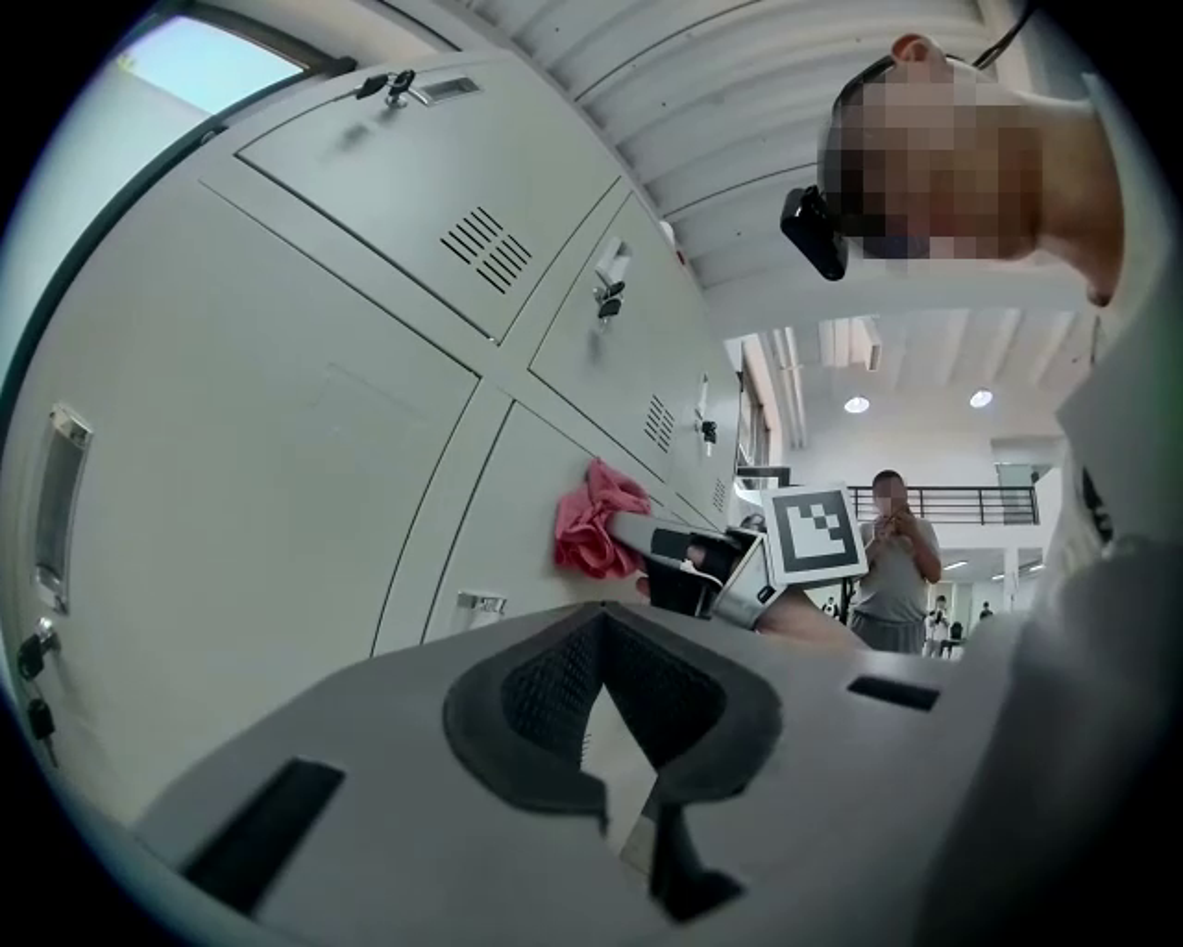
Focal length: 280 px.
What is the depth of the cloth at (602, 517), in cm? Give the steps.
True size ≈ 10.4 cm
Opposite edges: (594, 578), (609, 466)
Apparent size = √((609 - 594)² + (578 - 466)²) = 113 px
Depth = focal length × true size / apparent size = 280 × 10.4 / 113 = 25.8 cm
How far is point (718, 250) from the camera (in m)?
1.226
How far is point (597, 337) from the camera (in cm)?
28.8
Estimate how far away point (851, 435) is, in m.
3.952
